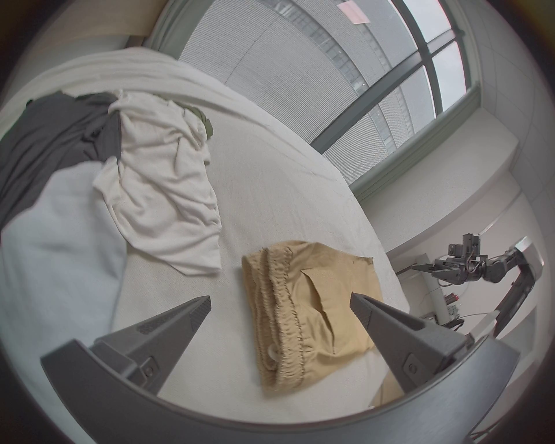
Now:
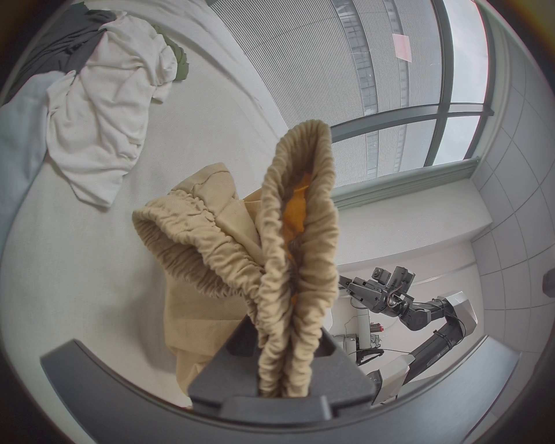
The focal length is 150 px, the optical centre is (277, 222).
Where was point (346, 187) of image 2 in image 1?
[373, 170]
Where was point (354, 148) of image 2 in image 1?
[365, 129]
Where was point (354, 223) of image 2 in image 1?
[394, 201]
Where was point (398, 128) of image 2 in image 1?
[394, 93]
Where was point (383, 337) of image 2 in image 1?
[459, 306]
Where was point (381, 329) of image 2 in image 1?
[456, 298]
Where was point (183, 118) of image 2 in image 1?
[232, 169]
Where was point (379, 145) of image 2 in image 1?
[383, 114]
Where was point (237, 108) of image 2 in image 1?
[260, 142]
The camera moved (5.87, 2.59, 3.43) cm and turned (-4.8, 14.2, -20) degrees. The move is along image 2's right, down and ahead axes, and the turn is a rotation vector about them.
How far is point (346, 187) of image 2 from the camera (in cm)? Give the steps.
Same point in image 1: (373, 170)
Lens distortion: too large to triangulate
Depth by eye ≈ 169.1 cm
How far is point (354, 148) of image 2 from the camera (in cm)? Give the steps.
Same point in image 1: (365, 129)
Lens distortion: too large to triangulate
Depth by eye ≈ 131.9 cm
